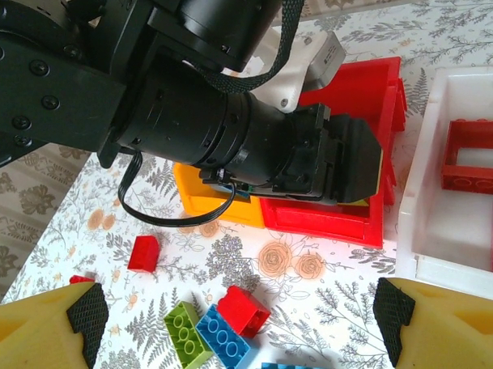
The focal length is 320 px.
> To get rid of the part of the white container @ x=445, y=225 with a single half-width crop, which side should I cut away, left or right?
right
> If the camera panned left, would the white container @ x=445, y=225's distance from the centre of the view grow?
yes
